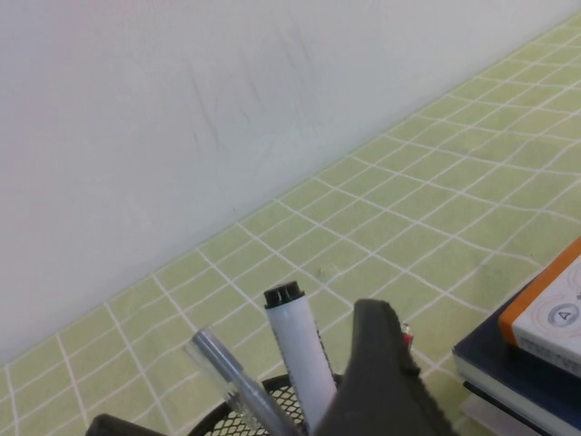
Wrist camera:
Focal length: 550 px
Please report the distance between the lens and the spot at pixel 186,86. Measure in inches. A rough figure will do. 20
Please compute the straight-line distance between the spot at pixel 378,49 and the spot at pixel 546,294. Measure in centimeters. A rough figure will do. 40
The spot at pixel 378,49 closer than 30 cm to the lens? no
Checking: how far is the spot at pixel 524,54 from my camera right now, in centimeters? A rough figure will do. 64
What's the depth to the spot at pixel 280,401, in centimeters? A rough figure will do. 21
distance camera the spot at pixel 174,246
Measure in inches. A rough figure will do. 22
